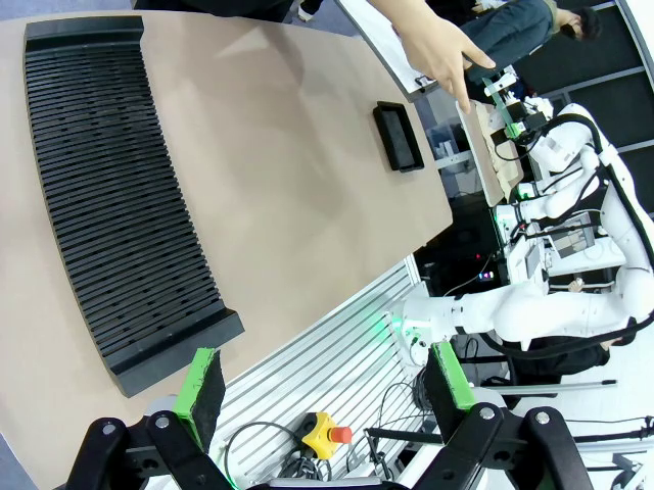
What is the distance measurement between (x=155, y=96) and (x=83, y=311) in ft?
1.052

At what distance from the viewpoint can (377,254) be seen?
793 mm

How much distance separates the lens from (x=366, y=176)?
0.814 m

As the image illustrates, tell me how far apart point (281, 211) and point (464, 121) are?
1595 millimetres

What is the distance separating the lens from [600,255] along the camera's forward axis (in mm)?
3434

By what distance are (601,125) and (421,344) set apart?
4.332 metres

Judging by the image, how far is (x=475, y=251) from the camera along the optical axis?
2.085 m

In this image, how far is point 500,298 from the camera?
0.906 m

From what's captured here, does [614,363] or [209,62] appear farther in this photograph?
[614,363]

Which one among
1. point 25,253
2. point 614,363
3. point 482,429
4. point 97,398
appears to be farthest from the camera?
point 614,363

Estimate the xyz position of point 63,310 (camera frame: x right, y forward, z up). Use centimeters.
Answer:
(-29.2, 33.6, -6.7)

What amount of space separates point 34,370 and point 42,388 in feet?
0.074

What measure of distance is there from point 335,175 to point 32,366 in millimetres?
620

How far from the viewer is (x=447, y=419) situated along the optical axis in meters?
0.109

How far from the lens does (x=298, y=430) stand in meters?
0.740

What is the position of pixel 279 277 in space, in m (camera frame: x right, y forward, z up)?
(-0.075, 0.590, -0.042)

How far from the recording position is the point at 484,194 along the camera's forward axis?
79.63 inches

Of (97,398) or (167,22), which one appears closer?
(97,398)

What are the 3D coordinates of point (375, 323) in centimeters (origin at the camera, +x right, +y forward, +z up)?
(13.3, 98.8, -19.6)

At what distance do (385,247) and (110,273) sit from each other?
583mm

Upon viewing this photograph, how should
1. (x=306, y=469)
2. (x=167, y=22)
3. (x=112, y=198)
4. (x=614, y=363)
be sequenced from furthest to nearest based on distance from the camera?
(x=614, y=363) → (x=306, y=469) → (x=167, y=22) → (x=112, y=198)

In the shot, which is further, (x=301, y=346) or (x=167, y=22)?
(x=301, y=346)

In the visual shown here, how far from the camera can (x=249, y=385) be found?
26.74 inches
